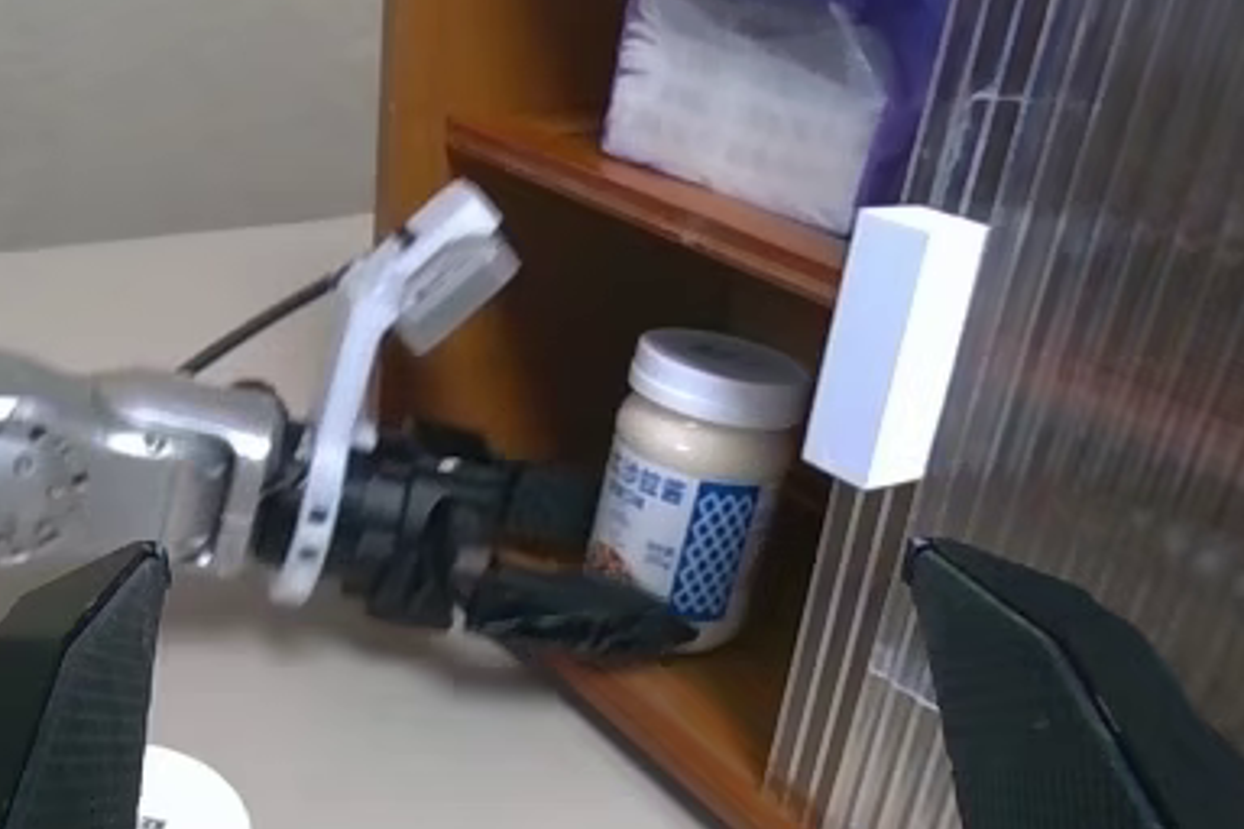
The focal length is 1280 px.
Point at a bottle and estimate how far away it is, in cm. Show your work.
Pixel: (717, 406)
Endpoints: (610, 466), (773, 511)
Size in the image = √((773 − 610)² + (511 − 466)²) = 169 px
Actual size ≈ 5.1 cm
Distance = focal length × actual size / size in the image = 1280 × 5.1 / 169 = 38.6 cm
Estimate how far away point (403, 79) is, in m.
0.40
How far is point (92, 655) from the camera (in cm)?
9.1
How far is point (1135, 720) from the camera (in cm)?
7.8
